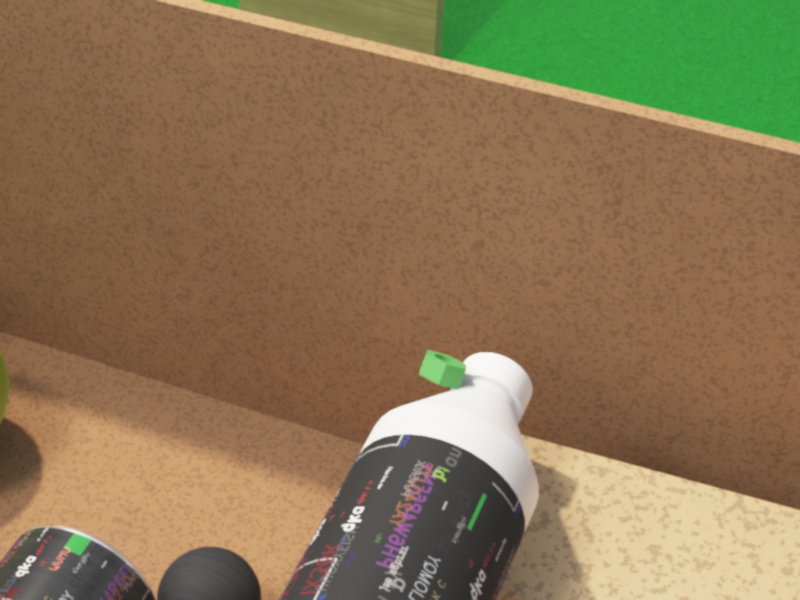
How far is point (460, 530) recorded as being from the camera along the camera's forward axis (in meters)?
0.507

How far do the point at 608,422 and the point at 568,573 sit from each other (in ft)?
0.322

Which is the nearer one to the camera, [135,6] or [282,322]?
[135,6]

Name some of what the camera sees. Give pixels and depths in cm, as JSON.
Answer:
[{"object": "nut", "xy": [443, 369], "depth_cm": 56.8}]

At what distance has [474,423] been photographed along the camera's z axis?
0.537 metres

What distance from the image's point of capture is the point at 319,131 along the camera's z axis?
24.01 inches

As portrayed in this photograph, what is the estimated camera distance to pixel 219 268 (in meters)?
0.681

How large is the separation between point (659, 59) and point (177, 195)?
1895mm

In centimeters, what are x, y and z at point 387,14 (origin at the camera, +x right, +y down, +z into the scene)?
(-1.9, -44.1, 232.4)

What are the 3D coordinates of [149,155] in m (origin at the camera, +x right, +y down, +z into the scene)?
(-0.109, -0.063, 0.653)

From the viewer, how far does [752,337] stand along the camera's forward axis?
0.592 m

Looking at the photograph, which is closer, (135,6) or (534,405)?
(135,6)

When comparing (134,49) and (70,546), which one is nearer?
(70,546)

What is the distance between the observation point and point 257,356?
0.708m

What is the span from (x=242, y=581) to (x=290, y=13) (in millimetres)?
1868

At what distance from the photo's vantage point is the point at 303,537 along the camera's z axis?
2.211ft

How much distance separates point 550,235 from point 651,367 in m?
0.073

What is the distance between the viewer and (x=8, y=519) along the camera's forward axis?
676 millimetres
